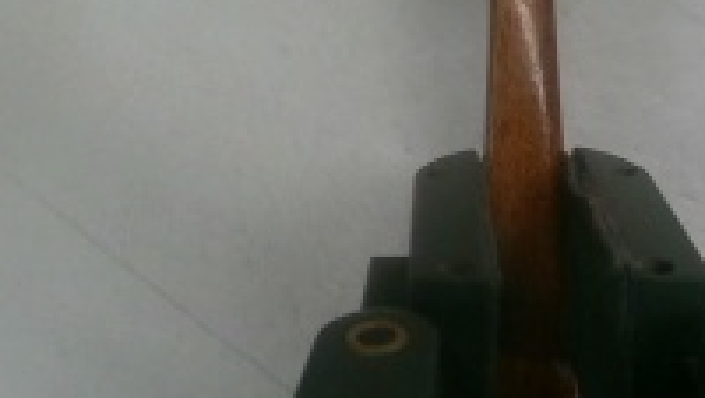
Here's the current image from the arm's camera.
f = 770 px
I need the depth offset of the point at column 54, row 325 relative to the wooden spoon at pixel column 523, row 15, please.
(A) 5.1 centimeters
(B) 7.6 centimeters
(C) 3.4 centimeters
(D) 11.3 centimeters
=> (A) 5.1 centimeters
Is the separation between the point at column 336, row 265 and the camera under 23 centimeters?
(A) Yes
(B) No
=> (A) Yes
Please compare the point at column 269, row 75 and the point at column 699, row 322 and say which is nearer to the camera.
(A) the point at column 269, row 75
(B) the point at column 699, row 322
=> (B) the point at column 699, row 322
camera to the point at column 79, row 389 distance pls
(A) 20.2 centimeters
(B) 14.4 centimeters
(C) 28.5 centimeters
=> (B) 14.4 centimeters
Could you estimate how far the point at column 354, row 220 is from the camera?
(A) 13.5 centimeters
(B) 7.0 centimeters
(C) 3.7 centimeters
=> (A) 13.5 centimeters
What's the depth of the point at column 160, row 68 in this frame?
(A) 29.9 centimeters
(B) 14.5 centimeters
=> (B) 14.5 centimeters
